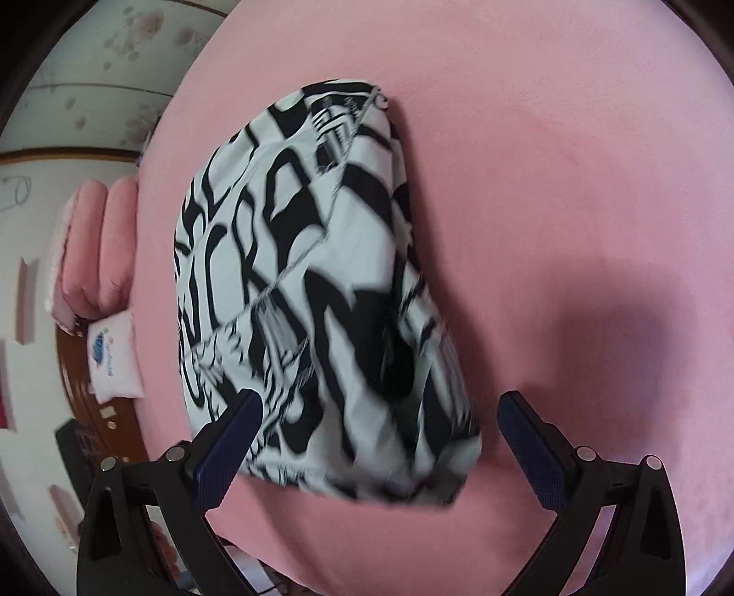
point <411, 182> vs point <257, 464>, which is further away point <257, 464>
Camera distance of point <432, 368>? approx. 4.3 inches
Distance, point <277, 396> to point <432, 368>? approx. 4.0 inches
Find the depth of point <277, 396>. approx. 6.4 inches
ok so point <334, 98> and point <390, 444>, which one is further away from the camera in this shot point <334, 98>
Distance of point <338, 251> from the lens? approx. 5.1 inches
